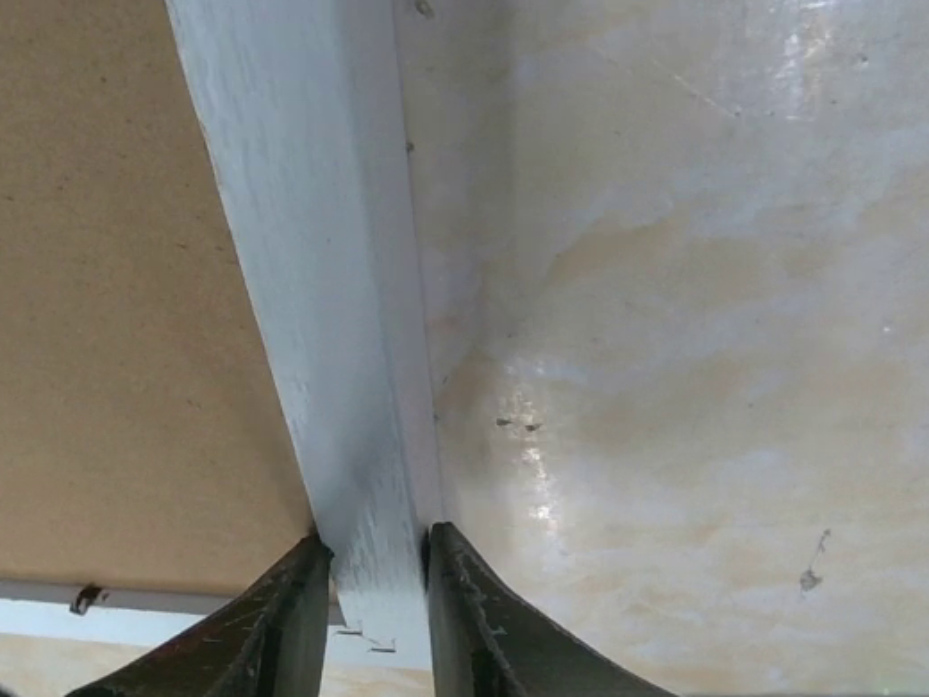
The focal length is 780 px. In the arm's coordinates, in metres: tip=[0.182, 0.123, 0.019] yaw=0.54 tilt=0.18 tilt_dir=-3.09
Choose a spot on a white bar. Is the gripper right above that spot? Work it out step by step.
White bar: pixel (302, 263)
Where the gripper would land: (369, 535)
Gap right in the image ≈ -0.008 m
Gap up in the image ≈ 0.063 m
Image right, in the arm's axes = (cos(yaw), sin(yaw)) = (cos(0.54), sin(0.54)) = (0.858, 0.514)
Image up, in the arm's axes = (-sin(yaw), cos(yaw)) = (-0.514, 0.858)
Move = gap right * image right + gap up * image up = -0.008 * (0.858, 0.514) + 0.063 * (-0.514, 0.858) = (-0.039, 0.050) m
Goal = tip + move = (0.182, 0.123) + (-0.039, 0.050) = (0.143, 0.173) m
Distance to move = sqrt((-0.039)^2 + 0.050^2) = 0.063 m
Lined up (within 0.02 m)? 0.063 >= 0.02, so no
